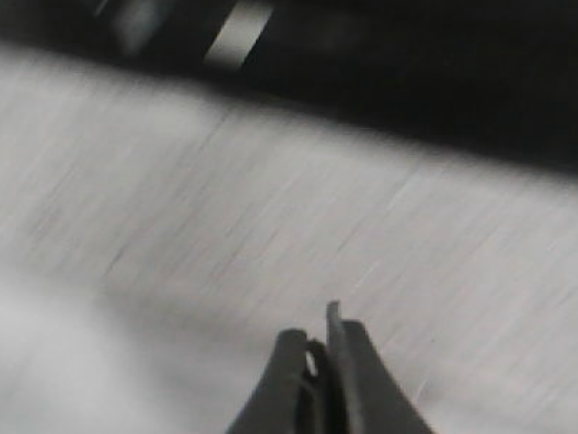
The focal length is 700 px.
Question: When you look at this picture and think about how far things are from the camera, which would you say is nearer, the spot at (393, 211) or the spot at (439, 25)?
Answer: the spot at (393, 211)

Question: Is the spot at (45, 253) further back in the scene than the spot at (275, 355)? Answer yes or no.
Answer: yes

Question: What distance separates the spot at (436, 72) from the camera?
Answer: 30.0 cm

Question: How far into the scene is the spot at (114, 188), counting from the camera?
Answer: 28.9 cm

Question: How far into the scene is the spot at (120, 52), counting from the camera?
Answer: 32.7 cm

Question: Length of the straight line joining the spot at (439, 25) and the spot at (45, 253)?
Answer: 19.4 cm

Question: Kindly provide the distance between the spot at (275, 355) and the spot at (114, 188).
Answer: 20.3 cm

